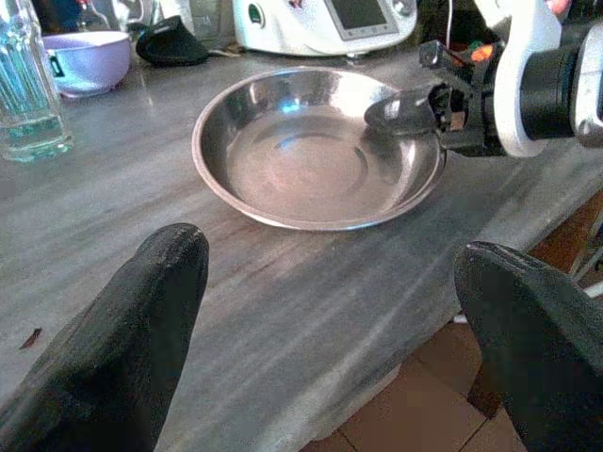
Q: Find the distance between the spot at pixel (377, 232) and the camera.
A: 0.22 meters
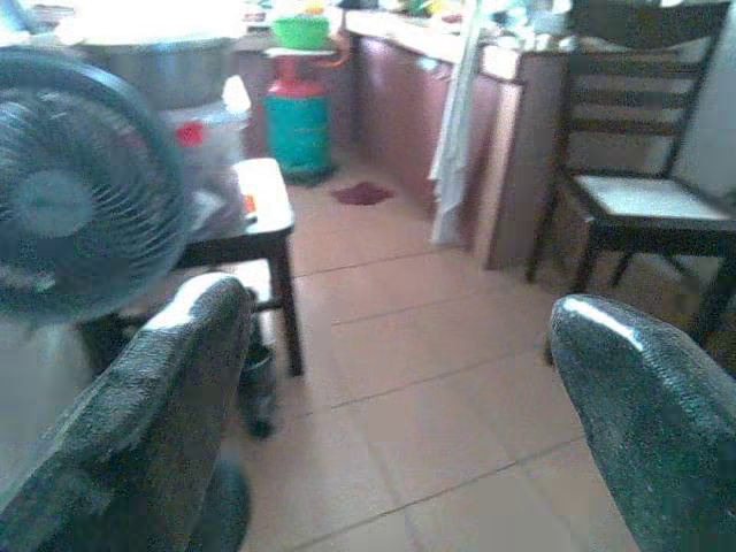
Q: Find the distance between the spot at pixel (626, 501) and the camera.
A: 0.07 meters
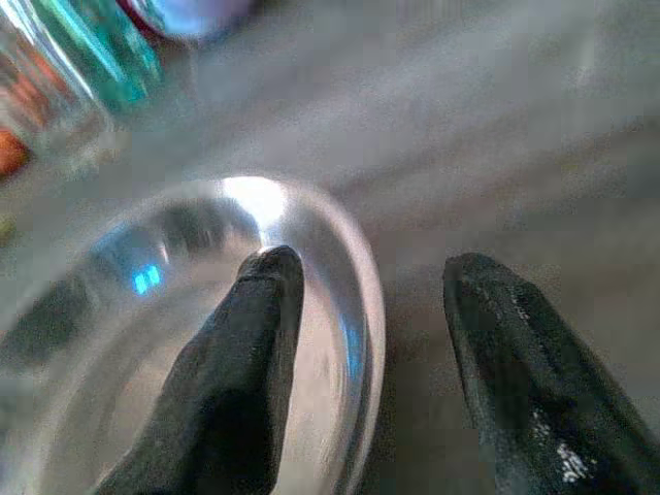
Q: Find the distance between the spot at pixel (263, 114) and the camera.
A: 0.25 meters
